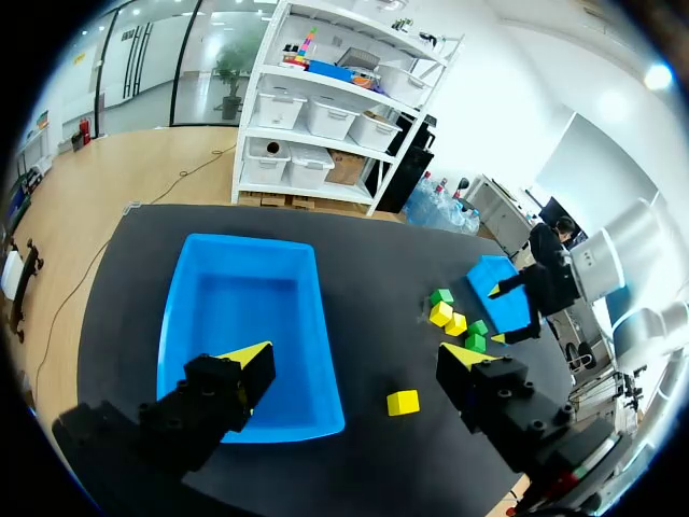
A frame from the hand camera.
Operator: depth from camera for the spot at pixel column 361, row 453
In mm, please. Digits only.
Robot: 200
Operator: Work out how far the spot at pixel column 314, row 330 is from the spot at pixel column 266, row 402. In mm, please. Digits only.
Robot: 105
Operator: What is the distance between the camera and the spot at pixel column 202, row 169 in mm? Digits only.
Robot: 1485
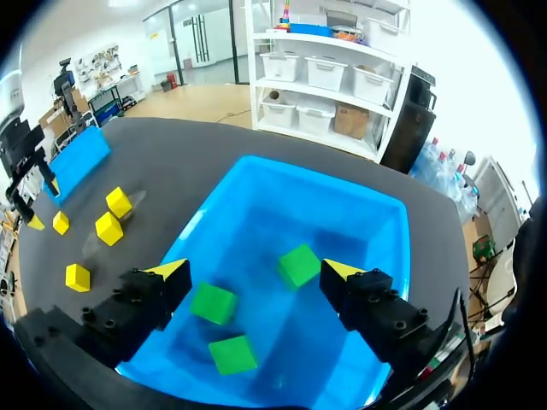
Operator: depth from camera for the spot at pixel column 414, row 166
In mm, please. Digits only.
Robot: 1150
Operator: Work out how far the spot at pixel column 324, row 83 is from the spot at pixel column 414, row 166. In mm, please. Digits only.
Robot: 1045
Operator: What is the distance between the camera and the spot at pixel column 114, row 131 in mm? Digits only.
Robot: 428
